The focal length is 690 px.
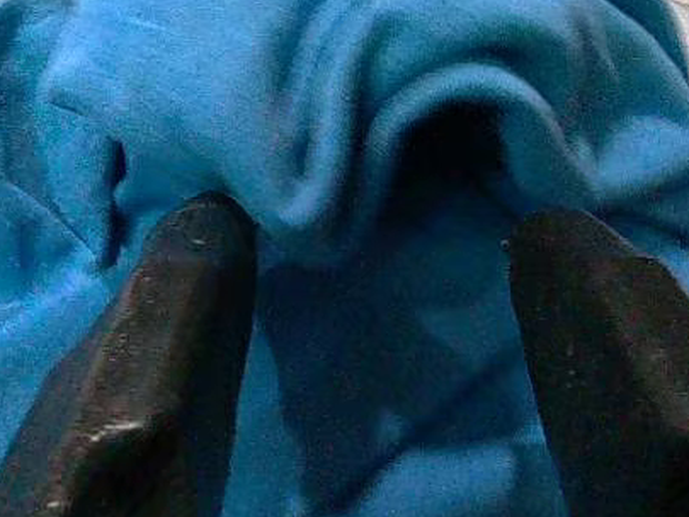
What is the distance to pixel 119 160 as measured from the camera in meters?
0.116

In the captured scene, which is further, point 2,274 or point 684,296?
point 2,274

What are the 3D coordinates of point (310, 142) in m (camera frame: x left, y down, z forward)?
(0.004, -0.015, 0.090)

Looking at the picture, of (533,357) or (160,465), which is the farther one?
(533,357)

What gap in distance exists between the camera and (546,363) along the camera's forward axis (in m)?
0.089

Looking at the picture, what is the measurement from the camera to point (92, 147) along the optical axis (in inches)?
4.57

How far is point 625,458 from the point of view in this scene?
0.068m

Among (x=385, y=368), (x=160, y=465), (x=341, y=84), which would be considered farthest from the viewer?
(x=385, y=368)

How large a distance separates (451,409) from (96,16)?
0.084 m

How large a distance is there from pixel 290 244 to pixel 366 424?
36 millimetres

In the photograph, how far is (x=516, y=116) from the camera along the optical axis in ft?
0.300

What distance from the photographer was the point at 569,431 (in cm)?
8.1

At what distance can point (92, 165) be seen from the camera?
4.60 inches

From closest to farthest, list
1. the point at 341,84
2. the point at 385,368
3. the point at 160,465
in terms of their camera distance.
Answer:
1. the point at 160,465
2. the point at 341,84
3. the point at 385,368

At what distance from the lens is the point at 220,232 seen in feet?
0.271

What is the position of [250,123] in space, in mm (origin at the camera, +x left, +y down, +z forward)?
(12, -17, 86)

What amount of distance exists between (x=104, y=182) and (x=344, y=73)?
0.051m

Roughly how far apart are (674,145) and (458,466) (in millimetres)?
65

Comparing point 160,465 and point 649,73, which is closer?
point 160,465

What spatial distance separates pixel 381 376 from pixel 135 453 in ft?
0.195

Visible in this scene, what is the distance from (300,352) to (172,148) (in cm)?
3.9

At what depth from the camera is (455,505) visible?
108 millimetres

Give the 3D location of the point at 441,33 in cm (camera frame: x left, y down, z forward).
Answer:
(-1.3, -2.9, 8.9)
